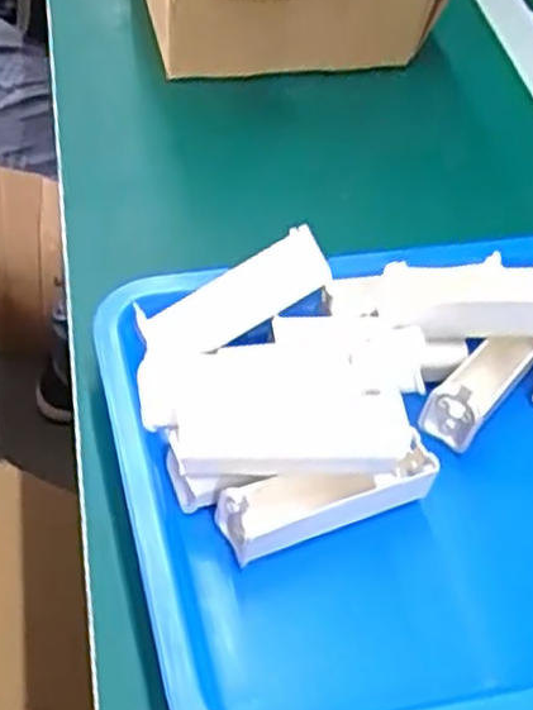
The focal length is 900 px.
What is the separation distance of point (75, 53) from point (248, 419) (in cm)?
37.7

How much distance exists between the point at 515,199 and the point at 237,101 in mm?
226

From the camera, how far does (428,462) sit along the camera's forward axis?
0.43 meters

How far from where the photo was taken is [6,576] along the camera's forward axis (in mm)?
865

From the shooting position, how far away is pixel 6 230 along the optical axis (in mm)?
1230

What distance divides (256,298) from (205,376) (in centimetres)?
5.5

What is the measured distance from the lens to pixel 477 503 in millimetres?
490

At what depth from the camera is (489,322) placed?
478 mm

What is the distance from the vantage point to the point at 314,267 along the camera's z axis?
19.52 inches

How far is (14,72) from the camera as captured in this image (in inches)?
40.00

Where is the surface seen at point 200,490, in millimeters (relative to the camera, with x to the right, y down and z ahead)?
(-31, 63, 412)

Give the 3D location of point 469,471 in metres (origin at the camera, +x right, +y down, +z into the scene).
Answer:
(0.107, 0.063, 0.490)

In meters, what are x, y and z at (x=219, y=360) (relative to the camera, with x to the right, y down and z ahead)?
(-0.025, 0.003, 0.466)

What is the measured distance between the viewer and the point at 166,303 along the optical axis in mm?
483

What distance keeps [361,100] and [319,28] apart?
61mm

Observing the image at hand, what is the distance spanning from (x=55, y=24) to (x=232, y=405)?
0.41 m

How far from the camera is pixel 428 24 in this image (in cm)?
71.1

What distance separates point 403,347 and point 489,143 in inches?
12.50
